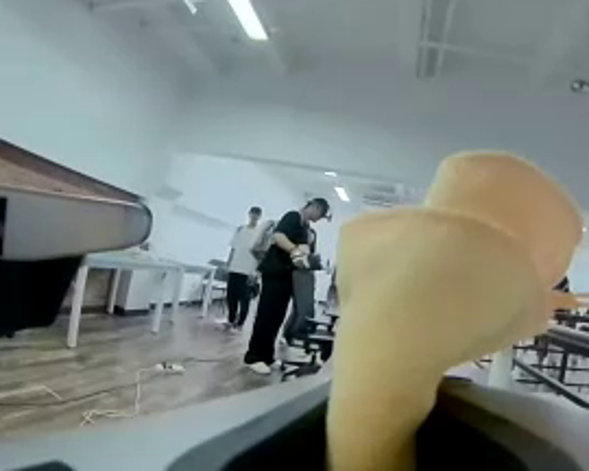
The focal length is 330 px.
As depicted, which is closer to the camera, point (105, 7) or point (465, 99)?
point (105, 7)

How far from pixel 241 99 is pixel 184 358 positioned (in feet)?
9.310

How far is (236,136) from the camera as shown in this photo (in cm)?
374.3

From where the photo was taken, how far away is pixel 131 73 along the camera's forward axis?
3236 mm

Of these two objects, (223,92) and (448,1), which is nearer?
(448,1)

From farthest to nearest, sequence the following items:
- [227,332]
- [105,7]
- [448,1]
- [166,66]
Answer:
[227,332], [166,66], [105,7], [448,1]

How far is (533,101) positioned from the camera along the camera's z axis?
264.7cm

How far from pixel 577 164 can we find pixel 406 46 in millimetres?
2162

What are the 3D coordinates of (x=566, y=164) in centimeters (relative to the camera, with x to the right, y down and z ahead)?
(273.0, -70.9, 255.6)

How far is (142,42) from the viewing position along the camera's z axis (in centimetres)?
321.1

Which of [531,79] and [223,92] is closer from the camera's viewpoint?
[531,79]

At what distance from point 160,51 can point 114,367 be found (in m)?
3.205

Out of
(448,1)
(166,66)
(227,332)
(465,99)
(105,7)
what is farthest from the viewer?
(227,332)

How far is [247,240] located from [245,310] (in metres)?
0.954

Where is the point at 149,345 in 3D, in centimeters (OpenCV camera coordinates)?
(-141.2, 104.6, 312.4)

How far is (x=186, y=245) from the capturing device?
15.392 ft

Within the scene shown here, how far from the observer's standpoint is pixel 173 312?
440.5 cm

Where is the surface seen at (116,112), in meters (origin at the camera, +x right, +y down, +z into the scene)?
(-1.880, -1.218, 3.224)

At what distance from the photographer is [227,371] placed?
2929 millimetres

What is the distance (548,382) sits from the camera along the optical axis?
0.996m

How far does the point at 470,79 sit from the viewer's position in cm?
290.0

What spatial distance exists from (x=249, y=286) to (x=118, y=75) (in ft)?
9.200

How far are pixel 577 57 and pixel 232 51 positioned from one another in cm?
371.0
